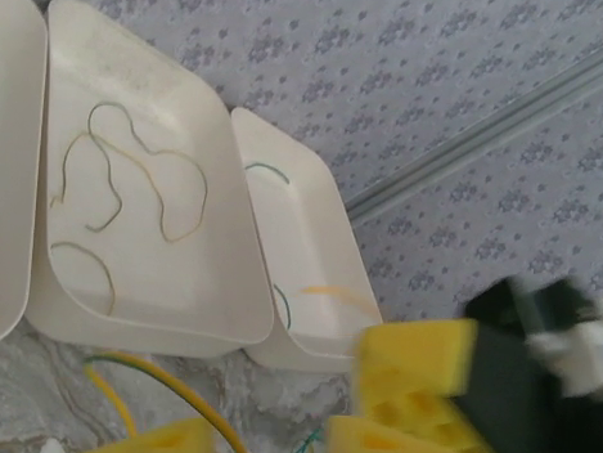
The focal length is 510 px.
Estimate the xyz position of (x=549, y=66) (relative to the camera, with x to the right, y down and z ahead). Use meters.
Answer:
(0.384, -0.247, 0.823)

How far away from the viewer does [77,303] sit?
0.342 m

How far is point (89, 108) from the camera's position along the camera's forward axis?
564 mm

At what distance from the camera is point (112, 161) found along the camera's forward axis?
1.808 ft

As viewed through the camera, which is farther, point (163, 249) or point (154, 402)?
point (163, 249)

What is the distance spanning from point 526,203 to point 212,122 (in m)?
0.527

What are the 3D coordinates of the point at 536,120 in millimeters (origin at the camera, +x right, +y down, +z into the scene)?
(389, -175, 876)

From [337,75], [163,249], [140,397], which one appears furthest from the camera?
[337,75]

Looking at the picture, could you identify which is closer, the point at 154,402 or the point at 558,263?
the point at 154,402

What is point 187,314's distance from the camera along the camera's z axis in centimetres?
53.1

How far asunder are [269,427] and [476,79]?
1.962 feet

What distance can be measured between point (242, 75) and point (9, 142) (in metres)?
0.335

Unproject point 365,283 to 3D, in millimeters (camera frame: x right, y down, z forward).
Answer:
(96, 87, 768)

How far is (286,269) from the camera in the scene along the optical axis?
74.2cm

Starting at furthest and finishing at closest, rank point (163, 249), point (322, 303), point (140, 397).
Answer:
point (322, 303) → point (163, 249) → point (140, 397)

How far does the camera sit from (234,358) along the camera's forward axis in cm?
56.4

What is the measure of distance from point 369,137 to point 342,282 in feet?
0.822

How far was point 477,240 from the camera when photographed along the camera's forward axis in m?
0.883

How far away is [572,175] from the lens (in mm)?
823

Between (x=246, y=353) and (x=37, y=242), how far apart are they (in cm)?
29.5

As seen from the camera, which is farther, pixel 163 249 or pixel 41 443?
pixel 163 249

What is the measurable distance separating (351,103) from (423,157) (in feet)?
0.750

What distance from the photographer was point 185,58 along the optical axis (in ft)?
2.049
